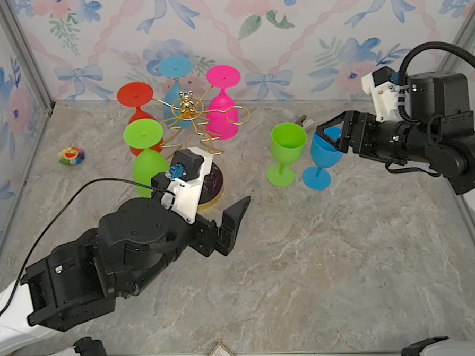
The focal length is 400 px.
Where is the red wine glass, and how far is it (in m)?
(137, 94), 0.827 m
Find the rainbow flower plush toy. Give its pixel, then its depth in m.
(69, 155), 1.085 m
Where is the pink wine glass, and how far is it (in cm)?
(222, 111), 81.3 cm
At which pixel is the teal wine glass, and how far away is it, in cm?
(175, 68), 88.1 cm
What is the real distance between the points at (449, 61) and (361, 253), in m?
0.61
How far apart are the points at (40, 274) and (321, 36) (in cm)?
93.0
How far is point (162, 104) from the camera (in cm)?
82.5
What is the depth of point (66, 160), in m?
1.07
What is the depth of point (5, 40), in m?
1.04
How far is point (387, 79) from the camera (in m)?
0.62
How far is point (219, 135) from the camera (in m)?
0.92
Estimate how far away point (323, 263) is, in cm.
91.5
